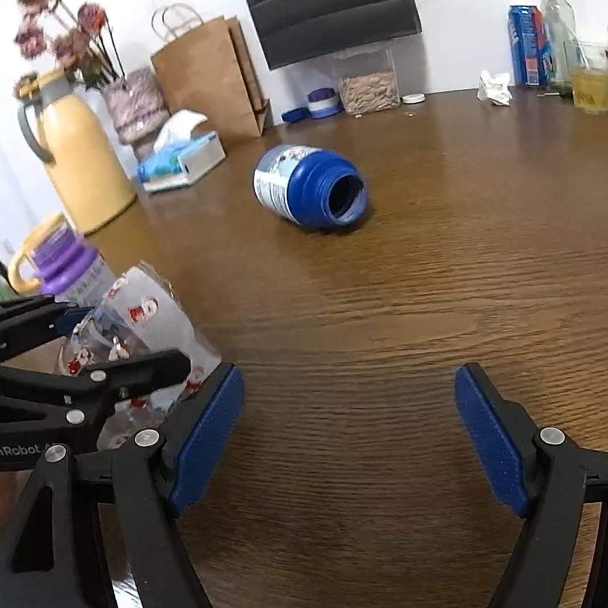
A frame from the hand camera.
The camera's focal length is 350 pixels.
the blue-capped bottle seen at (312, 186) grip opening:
6.2 cm
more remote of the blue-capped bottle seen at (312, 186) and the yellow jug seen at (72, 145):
The yellow jug
